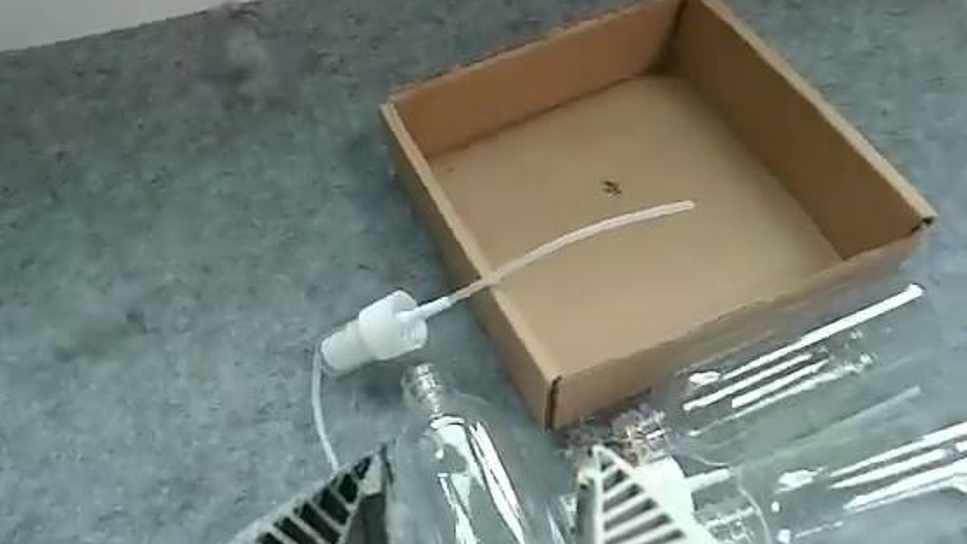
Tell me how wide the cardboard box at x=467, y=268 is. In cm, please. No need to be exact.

Roughly 16 cm

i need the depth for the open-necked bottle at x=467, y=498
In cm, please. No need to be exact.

Roughly 28 cm

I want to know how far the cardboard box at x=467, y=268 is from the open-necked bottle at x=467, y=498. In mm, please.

Roughly 85 mm

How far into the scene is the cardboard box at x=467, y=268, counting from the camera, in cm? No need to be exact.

Roughly 29 cm

